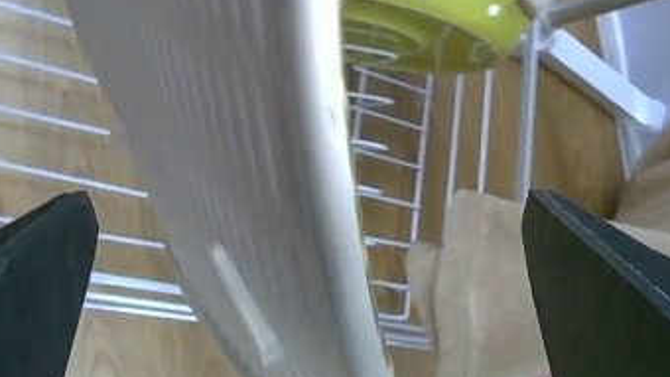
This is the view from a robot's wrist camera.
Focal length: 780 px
What is the forward (approach-axis) distance from the jaw tips to the lime green plate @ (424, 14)?
1) 5.4 cm 2) 21.7 cm 3) 13.6 cm 4) 8.5 cm
2
How far is the lime green plate displaced sideways from the gripper fingers?
1) left: 5.4 cm 2) right: 5.4 cm
2
